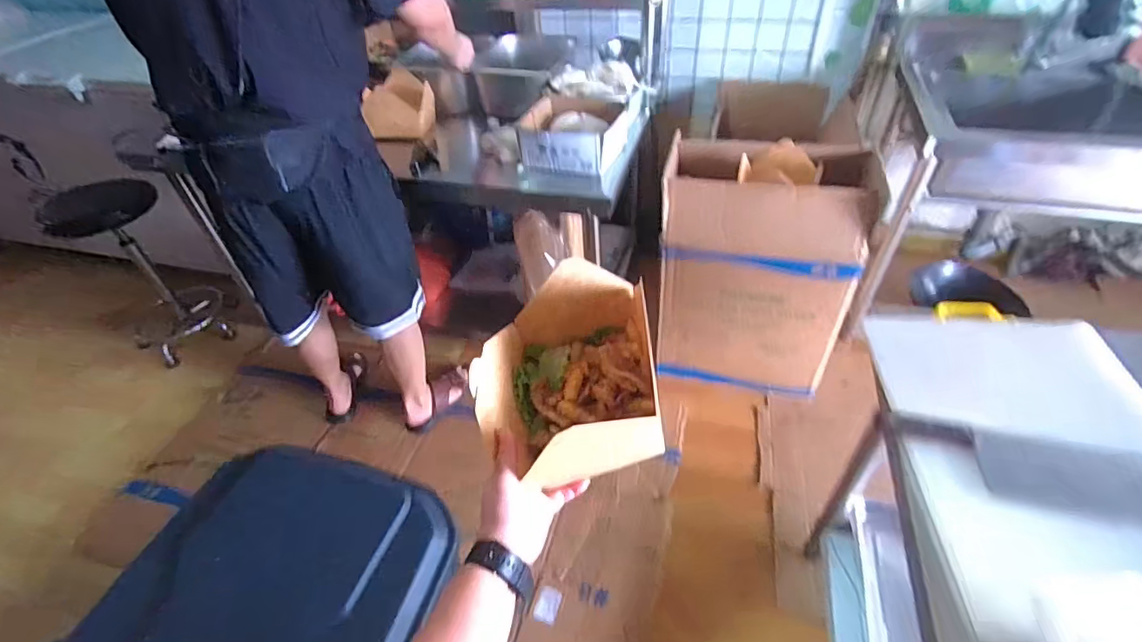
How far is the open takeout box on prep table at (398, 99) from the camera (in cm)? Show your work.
Endpoints: (398, 67), (398, 141)
Actual size ~ 20.2 cm
Size in the image = 141 - 67 = 74 px
Focal length ~ 520 px
Depth = focal length * actual size / size in the image = 520 * 20.2 / 74 = 141.9 cm
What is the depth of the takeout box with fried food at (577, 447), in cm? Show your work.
Endpoints: (566, 258), (566, 484)
Actual size ~ 23.4 cm
Size in the image = 484 - 258 = 226 px
Depth = focal length * actual size / size in the image = 520 * 23.4 / 226 = 53.8 cm
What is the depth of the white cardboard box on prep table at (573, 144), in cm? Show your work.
Endpoints: (518, 138), (626, 138)
Actual size ~ 26.9 cm
Size in the image = 626 - 518 = 108 px
Depth = focal length * actual size / size in the image = 520 * 26.9 / 108 = 129.5 cm
